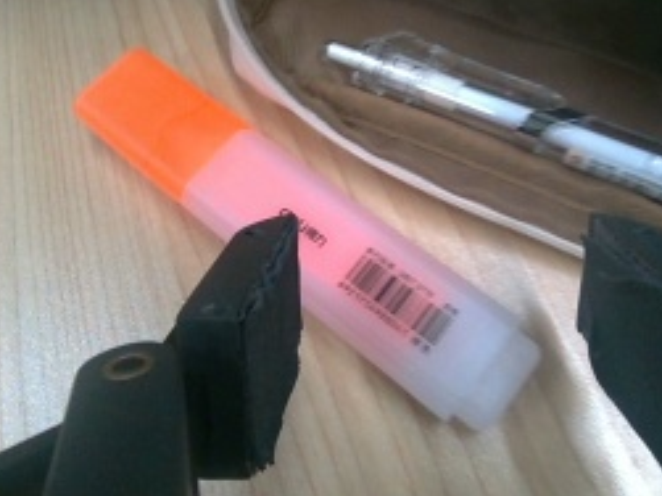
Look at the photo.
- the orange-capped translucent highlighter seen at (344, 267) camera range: 4.6 inches
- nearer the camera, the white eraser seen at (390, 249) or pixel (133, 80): white eraser not found
